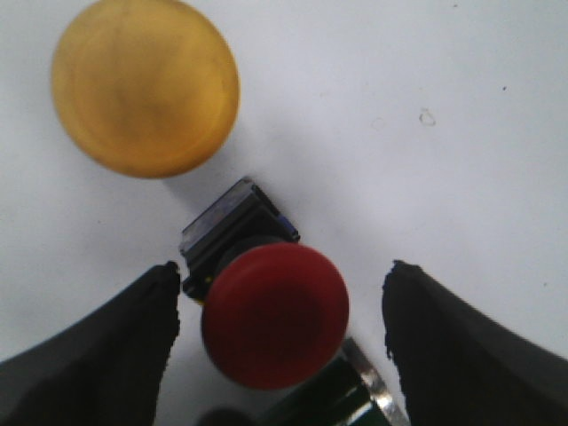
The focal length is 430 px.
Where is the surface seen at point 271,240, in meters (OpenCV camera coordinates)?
(-0.004, 0.015, 0.141)

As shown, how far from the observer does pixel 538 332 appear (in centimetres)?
23.7

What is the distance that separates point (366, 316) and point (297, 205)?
0.066 m

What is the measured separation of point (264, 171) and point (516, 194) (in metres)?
0.126

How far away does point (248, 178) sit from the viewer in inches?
6.94

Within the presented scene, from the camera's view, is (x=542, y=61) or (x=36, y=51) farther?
(x=542, y=61)

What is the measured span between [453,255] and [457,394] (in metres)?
0.136

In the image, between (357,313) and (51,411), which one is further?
(357,313)

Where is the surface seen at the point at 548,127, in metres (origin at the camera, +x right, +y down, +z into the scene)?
(0.126, -0.031, 0.209)

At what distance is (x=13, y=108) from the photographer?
15.0 cm

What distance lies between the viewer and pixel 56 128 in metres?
0.154

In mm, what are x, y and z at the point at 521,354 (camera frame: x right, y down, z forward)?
(40, 27, 74)

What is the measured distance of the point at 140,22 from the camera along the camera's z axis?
8.7 centimetres

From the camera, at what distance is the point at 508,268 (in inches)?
8.71

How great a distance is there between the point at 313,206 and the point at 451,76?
0.082 meters

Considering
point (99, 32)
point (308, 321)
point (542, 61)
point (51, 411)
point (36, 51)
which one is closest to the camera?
point (51, 411)

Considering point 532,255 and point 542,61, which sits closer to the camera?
point 542,61

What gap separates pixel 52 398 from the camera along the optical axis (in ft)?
0.208

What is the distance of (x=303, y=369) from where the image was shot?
11.3 centimetres

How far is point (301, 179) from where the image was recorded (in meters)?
0.182

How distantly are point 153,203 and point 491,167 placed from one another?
153 millimetres

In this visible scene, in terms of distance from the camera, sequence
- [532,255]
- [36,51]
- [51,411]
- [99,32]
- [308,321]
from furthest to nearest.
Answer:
[532,255] → [36,51] → [308,321] → [99,32] → [51,411]
